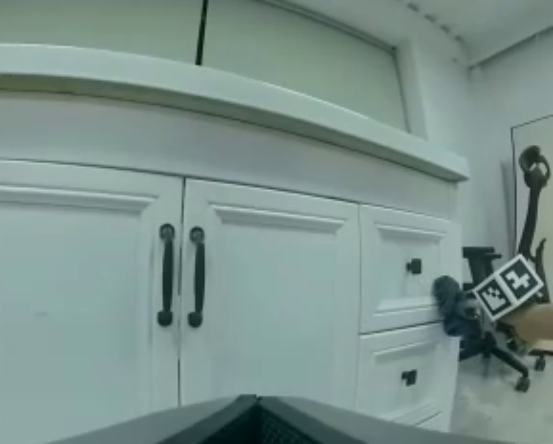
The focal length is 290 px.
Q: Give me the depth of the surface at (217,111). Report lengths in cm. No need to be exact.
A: 36cm
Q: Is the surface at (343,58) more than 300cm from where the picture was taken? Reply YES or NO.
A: NO
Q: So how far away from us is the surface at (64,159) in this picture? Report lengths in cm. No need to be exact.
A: 28cm
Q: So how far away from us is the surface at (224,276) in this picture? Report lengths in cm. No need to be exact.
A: 35cm
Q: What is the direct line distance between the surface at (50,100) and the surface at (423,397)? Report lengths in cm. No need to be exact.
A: 80cm
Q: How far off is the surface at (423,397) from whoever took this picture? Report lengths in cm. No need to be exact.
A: 51cm
